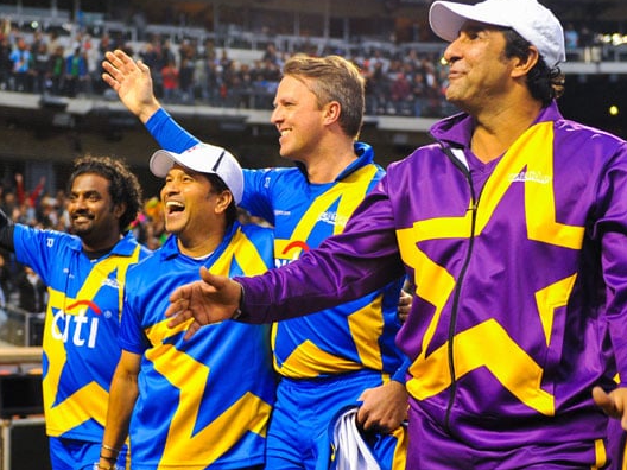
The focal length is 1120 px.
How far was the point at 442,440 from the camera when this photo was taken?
9.35 ft

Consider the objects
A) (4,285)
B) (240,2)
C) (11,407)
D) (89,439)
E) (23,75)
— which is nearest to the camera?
(89,439)

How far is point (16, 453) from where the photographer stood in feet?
24.8

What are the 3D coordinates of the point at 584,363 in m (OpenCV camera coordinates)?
(0.66, 0.31, 2.72)

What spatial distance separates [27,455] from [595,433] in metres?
5.64

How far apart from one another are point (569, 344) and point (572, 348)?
14 millimetres

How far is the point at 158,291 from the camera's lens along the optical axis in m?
4.21

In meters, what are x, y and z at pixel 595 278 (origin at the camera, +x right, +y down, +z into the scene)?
(0.70, 0.11, 2.77)

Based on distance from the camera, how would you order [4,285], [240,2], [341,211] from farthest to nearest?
1. [240,2]
2. [4,285]
3. [341,211]

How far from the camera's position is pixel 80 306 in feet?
17.5

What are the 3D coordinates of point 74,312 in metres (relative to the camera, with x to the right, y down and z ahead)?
(-1.14, 0.37, 5.34)

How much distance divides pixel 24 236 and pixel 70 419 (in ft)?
3.41

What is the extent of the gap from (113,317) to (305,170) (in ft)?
4.48

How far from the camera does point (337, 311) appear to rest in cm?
405

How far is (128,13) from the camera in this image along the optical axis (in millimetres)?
30113

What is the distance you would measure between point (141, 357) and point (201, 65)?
24.9 metres

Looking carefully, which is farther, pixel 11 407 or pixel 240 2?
pixel 240 2

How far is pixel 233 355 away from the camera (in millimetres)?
4138

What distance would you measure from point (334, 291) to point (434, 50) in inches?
1250

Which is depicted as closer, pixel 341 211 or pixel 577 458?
pixel 577 458

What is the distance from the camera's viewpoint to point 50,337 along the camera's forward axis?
5365 millimetres

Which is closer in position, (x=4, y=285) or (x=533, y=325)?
(x=533, y=325)

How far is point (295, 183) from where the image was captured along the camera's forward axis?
176 inches
